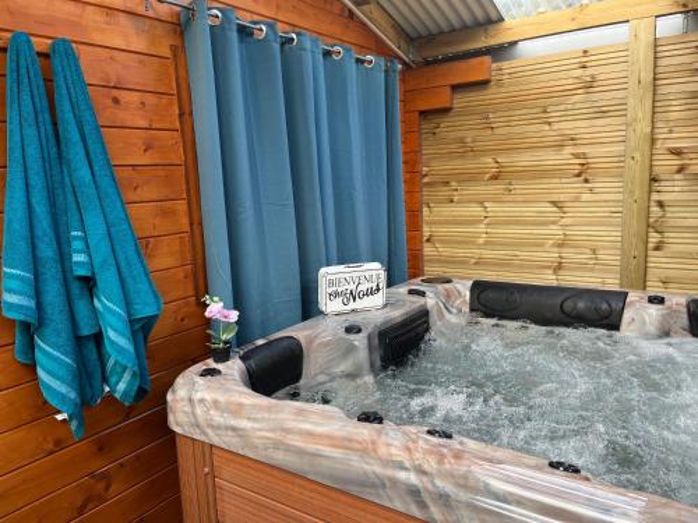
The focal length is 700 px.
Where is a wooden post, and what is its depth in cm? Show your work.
Location: (637, 154)
Opposite edges: (631, 287), (642, 20)
Span in the image = √((642 - 631)² + (287 - 20)²) = 267 px
Real span ≈ 103.8 cm
Distance from the camera = focal length · real span / span in the image = 700 · 103.8 / 267 = 272.1 cm
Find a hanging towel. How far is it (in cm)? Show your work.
Location: (104, 235)
Opposite edges: (59, 39), (137, 399)
Span in the image = √((137 - 59)² + (399 - 39)²) = 368 px
Real span ≈ 96.9 cm
Distance from the camera = focal length · real span / span in the image = 700 · 96.9 / 368 = 184.3 cm
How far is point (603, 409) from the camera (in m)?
2.103
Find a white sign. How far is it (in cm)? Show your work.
Location: (351, 287)
Opposite edges: (318, 292), (384, 283)
Span in the image = √((384 - 318)² + (292 - 283)²) = 67 px
Real span ≈ 23.1 cm
Distance from the camera = focal length · real span / span in the image = 700 · 23.1 / 67 = 241.3 cm
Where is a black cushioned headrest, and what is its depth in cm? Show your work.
Location: (549, 304)
Opposite edges: (471, 297), (621, 310)
Span in the image = √((621 - 471)² + (310 - 297)²) = 151 px
Real span ≈ 56.3 cm
Distance from the camera = focal length · real span / span in the image = 700 · 56.3 / 151 = 261.0 cm
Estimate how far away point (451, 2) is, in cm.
282.9
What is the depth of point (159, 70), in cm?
210.2
